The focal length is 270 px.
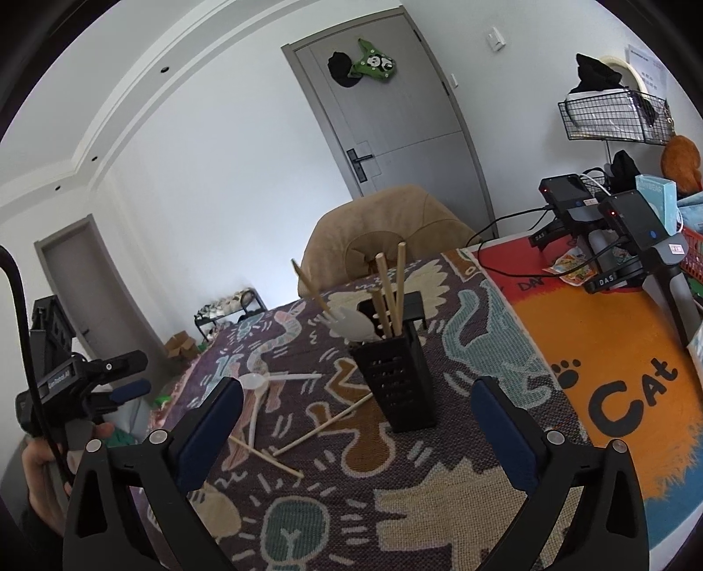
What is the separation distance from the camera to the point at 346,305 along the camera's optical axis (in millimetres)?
556

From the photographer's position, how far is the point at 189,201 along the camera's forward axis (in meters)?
1.756

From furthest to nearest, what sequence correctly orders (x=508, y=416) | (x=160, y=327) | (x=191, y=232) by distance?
(x=160, y=327), (x=191, y=232), (x=508, y=416)

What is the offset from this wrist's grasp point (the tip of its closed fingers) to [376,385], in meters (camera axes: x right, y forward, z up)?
(0.017, 0.093, -0.034)

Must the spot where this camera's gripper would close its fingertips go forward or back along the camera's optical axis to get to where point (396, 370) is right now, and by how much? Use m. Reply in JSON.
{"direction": "forward", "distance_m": 0.082}

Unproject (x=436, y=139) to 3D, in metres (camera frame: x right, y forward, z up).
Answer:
(0.509, 1.439, 1.037)

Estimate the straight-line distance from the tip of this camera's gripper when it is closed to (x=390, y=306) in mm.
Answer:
64

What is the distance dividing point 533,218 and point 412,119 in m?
0.963

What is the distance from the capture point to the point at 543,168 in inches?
29.85

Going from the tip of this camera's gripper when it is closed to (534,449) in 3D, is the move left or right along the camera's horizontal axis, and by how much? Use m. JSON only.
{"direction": "right", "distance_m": 0.051}

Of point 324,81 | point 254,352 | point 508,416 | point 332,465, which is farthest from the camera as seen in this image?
point 324,81

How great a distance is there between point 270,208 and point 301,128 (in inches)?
23.88

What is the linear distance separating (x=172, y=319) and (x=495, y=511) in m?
3.020

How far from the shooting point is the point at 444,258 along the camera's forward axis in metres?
0.564

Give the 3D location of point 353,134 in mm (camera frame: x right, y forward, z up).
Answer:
(-17, 1478, 1061)

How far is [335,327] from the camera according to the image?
188 millimetres

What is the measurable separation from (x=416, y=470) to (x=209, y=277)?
232.5cm

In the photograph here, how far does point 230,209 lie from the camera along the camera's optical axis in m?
1.782

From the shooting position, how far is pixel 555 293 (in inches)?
12.78

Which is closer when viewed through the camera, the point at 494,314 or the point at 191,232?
the point at 494,314

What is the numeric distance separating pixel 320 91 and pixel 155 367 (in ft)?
9.535

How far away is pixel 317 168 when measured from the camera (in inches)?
63.32

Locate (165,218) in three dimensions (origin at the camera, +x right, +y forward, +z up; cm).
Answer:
(-163.3, 183.0, 72.3)

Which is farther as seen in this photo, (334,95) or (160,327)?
(160,327)

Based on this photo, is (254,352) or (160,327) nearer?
(254,352)

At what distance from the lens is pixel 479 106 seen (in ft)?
3.397

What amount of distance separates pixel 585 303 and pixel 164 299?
3.015 meters
